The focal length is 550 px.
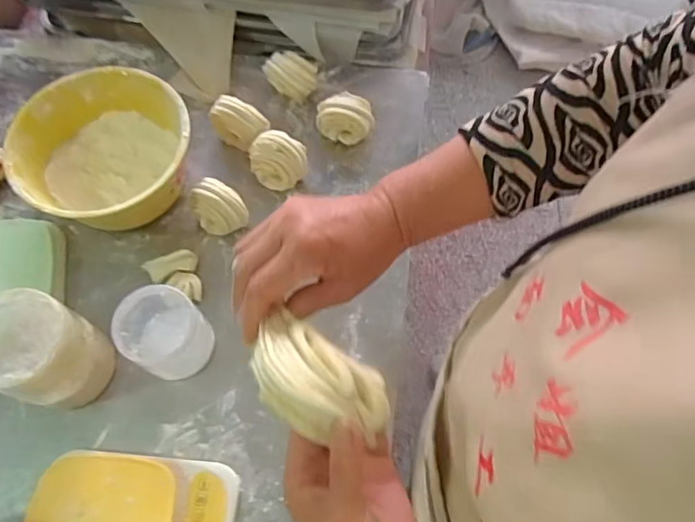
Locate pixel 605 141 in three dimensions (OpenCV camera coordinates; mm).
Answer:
(176, -81, 370)

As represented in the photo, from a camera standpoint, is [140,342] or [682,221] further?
[140,342]

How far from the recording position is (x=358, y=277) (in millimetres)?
393

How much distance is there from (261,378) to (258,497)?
0.934 feet

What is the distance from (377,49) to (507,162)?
1.625 ft

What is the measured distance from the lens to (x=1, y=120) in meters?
0.790

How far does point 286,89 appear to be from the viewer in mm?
759

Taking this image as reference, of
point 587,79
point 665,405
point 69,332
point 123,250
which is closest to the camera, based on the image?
point 665,405

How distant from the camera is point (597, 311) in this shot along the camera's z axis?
22.4 centimetres

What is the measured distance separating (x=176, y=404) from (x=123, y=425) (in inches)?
2.34

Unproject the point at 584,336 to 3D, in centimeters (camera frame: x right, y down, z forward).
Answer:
(9.8, 3.1, 22.3)

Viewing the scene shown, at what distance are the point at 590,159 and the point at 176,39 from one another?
65.1 cm

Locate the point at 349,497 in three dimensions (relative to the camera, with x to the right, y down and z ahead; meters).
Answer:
(0.002, 0.141, 0.328)

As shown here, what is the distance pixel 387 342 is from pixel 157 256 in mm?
300

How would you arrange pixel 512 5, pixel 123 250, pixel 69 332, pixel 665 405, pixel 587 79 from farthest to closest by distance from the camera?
pixel 512 5
pixel 123 250
pixel 69 332
pixel 587 79
pixel 665 405

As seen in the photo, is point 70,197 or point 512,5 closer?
point 70,197

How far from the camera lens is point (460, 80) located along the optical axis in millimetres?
1751

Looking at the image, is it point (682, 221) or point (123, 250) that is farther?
point (123, 250)

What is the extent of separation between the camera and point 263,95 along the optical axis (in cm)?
79.9

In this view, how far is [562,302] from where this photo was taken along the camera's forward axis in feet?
0.813

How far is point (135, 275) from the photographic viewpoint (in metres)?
0.681

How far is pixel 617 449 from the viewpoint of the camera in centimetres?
18.1

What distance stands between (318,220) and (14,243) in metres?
0.476
